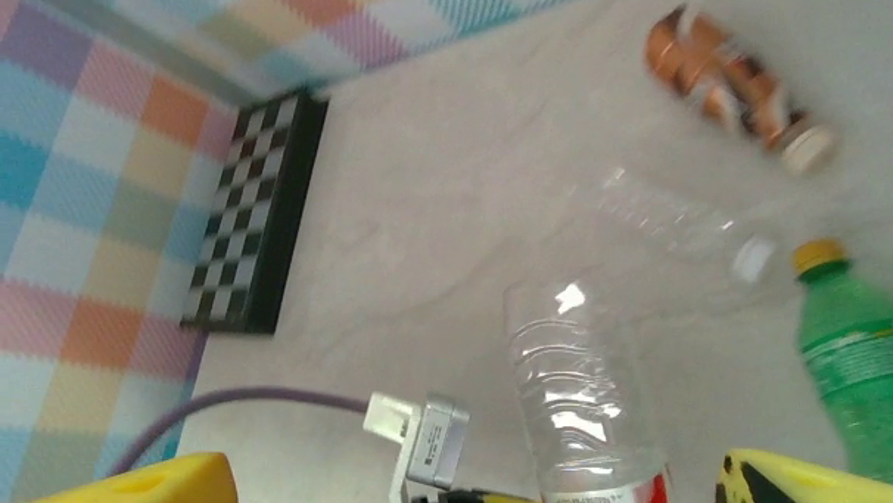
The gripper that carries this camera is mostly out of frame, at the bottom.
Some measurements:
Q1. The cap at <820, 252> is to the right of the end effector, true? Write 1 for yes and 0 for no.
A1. 1

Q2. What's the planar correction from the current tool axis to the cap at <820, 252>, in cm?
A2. Right: 21.7 centimetres and down: 7.9 centimetres.

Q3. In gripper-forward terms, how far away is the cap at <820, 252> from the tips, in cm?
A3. 25.5 centimetres.

